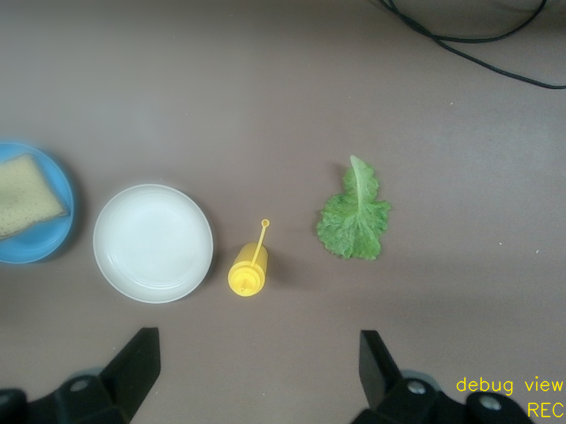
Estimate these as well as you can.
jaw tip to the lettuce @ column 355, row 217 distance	413 millimetres
